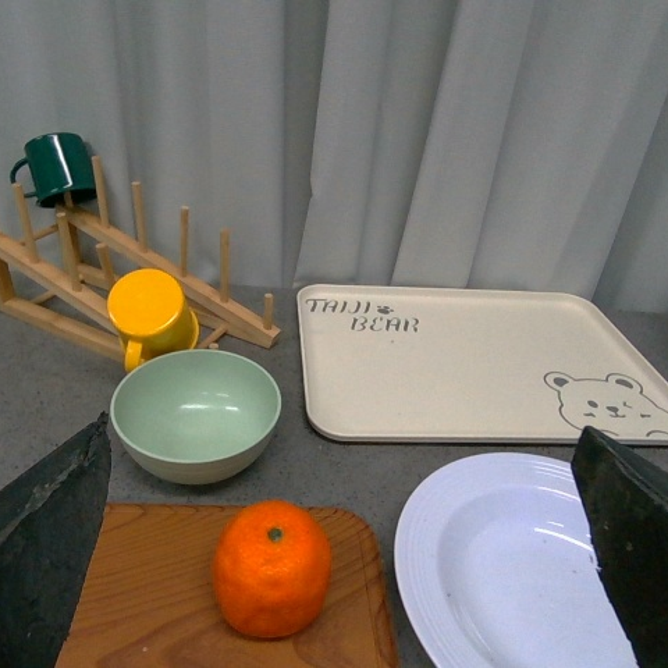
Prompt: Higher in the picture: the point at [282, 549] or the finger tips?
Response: The finger tips.

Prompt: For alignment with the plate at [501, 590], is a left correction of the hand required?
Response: No.

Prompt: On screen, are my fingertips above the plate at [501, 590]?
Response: Yes.

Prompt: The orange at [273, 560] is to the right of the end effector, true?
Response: No.

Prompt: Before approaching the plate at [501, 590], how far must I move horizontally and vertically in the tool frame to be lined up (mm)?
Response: Right: 138 mm and down: 271 mm.

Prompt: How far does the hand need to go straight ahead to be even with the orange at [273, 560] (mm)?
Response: Approx. 126 mm.

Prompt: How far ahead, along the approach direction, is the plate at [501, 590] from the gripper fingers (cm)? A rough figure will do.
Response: Approx. 16 cm.

